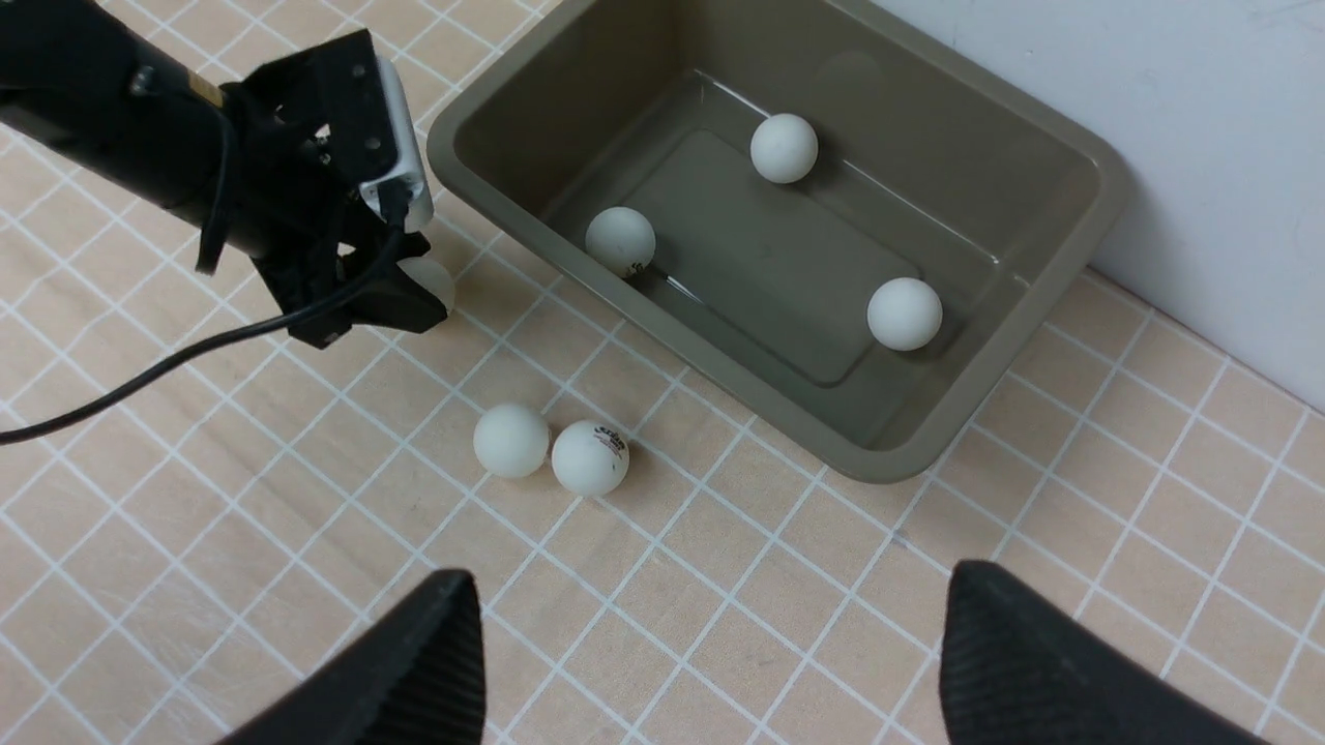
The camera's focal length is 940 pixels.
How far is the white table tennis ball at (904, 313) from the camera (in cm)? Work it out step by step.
Physical size ≈ 4.0 cm
Opposite edges: (878, 340), (931, 288)
Size in pixels = √((931 − 878)² + (340 − 288)²) = 74 px
Distance from the camera = focal length × physical size ÷ size in pixels = 940 × 4.0 ÷ 74 = 50.8 cm
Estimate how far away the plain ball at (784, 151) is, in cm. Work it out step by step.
Physical size ≈ 4.0 cm
Opposite edges: (784, 114), (784, 183)
Size in pixels = 183 − 114 = 69 px
Distance from the camera = focal length × physical size ÷ size in pixels = 940 × 4.0 ÷ 69 = 54.5 cm
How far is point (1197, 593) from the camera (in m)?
0.485
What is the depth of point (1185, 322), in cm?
55.0
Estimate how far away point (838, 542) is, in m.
0.494
